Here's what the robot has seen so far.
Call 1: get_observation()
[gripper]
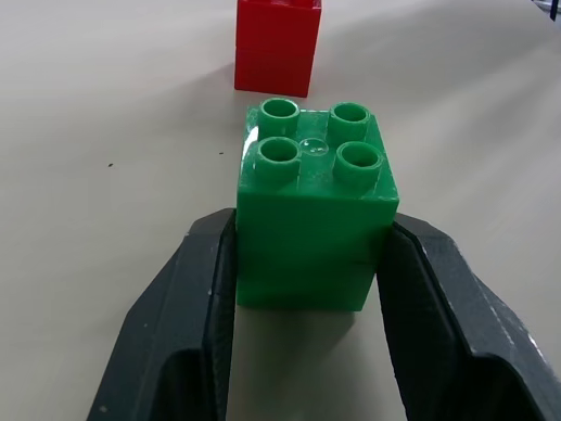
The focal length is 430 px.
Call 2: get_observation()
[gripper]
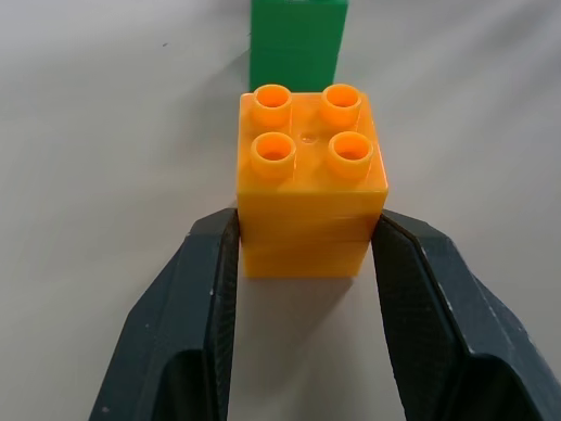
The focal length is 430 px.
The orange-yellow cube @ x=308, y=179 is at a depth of 3.5 inches.
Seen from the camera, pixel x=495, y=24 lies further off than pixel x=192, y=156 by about 2.2 inches.
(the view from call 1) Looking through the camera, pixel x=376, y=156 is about 3.5 inches away.
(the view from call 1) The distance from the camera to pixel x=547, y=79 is 7.9 inches.
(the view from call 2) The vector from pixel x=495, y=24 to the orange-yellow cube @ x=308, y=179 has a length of 6.3 inches.
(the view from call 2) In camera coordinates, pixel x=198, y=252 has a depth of 3.1 inches.
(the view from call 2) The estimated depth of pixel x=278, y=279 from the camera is 4.2 inches.
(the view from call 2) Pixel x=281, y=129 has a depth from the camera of 3.9 inches.
